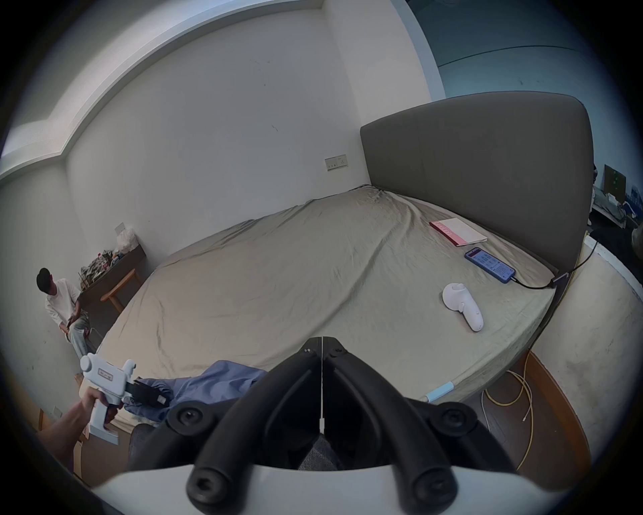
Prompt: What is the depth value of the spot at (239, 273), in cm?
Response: 74.7 centimetres.

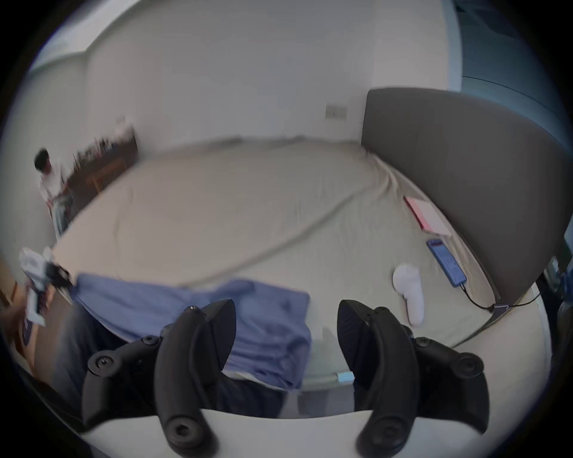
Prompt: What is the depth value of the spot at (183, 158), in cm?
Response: 95.4 centimetres.

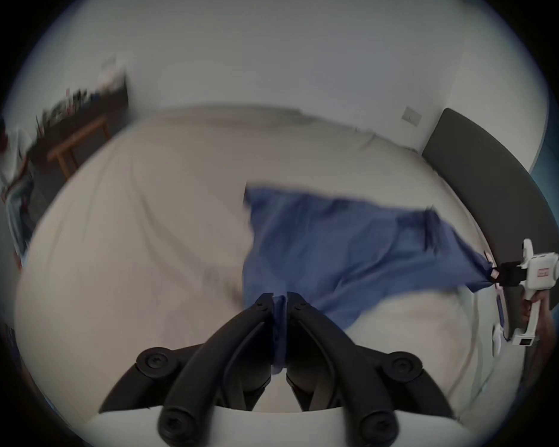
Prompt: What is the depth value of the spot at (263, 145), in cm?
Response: 47.9 centimetres.

